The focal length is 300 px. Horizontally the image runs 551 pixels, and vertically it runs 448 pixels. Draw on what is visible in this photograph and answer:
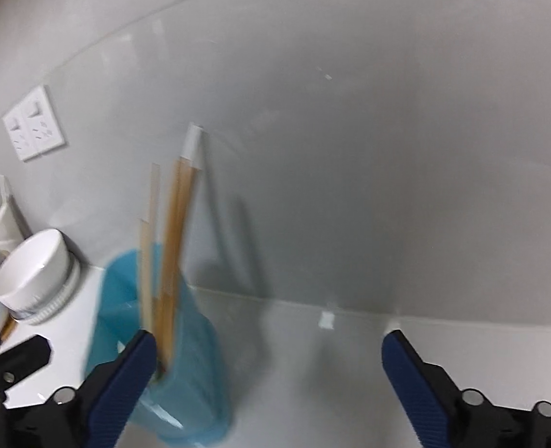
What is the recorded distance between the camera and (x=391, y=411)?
8.94 inches

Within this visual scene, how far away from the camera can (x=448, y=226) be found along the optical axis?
8.96 inches

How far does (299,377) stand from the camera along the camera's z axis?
27.7 centimetres

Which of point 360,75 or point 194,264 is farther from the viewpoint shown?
point 194,264

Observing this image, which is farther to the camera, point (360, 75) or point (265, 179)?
point (265, 179)

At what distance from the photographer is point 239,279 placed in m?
0.36

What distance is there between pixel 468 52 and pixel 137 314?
0.33 metres

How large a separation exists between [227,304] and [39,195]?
0.40 meters

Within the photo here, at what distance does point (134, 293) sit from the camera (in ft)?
0.95

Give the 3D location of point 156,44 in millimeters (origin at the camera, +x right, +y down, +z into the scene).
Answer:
(-100, -156, 207)

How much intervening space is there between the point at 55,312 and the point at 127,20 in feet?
1.54

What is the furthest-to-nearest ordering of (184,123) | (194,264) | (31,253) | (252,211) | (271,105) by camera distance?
(31,253)
(194,264)
(252,211)
(184,123)
(271,105)

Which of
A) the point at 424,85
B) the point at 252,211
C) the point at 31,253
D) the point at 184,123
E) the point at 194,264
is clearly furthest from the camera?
the point at 31,253

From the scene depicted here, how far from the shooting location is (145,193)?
1.050ft

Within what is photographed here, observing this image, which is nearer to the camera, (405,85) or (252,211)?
(405,85)

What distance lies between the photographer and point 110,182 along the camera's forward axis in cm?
32.8

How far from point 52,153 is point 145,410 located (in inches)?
14.44

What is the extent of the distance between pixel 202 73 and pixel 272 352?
11.24 inches

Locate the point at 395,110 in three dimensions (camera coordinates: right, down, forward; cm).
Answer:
(8.5, -8.2, 18.9)

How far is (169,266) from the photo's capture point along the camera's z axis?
0.693ft

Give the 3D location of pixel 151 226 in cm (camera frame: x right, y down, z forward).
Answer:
(-15.1, 0.1, 34.1)

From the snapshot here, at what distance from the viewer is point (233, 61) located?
0.667 feet

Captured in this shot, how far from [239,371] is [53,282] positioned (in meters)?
0.35
